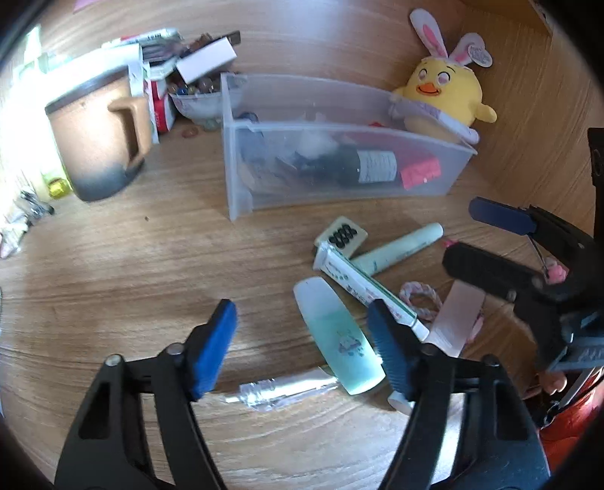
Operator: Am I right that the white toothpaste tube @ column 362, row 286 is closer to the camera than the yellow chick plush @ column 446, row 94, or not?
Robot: Yes.
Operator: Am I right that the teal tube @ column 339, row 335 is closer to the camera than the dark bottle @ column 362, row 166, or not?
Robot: Yes.
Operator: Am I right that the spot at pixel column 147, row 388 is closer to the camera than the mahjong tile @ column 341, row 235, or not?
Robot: Yes.
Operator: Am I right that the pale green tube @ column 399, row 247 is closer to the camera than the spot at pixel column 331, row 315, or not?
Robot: No.
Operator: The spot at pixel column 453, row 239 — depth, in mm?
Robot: 200
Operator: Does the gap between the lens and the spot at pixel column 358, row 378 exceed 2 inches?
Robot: Yes.
